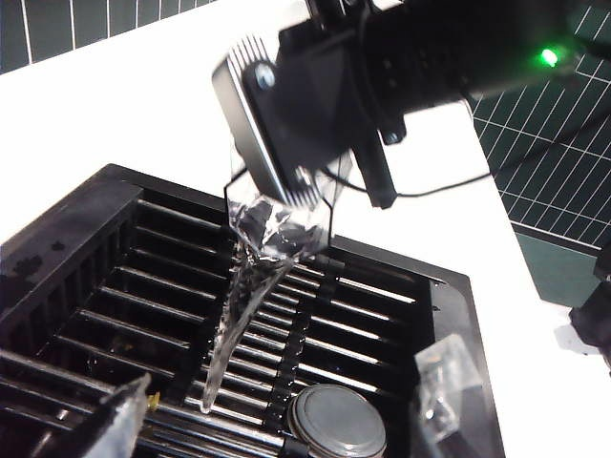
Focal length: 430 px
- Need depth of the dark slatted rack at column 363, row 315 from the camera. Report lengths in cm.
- About 44.7cm.
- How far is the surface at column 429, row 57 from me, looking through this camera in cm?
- About 21.4cm.
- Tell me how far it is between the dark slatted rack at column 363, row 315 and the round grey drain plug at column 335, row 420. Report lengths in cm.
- About 12.6cm.
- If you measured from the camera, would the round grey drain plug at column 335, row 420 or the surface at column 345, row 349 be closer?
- The round grey drain plug at column 335, row 420.
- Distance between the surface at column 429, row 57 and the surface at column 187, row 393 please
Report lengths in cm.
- About 29.9cm.
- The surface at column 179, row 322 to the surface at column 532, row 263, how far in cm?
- About 188.1cm.
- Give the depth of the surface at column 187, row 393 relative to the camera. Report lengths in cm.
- About 34.9cm.
